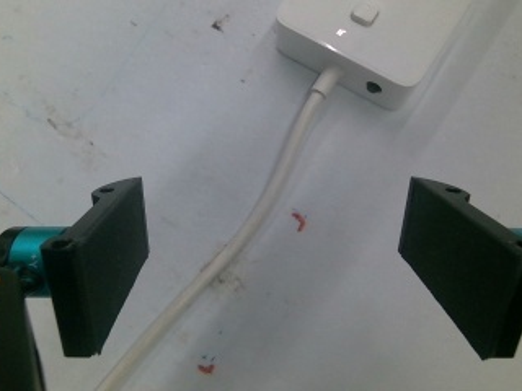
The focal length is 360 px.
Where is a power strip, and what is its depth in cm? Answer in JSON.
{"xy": [380, 38], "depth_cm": 18.3}
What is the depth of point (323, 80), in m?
0.197
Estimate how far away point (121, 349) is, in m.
0.199
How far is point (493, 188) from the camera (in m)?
0.189
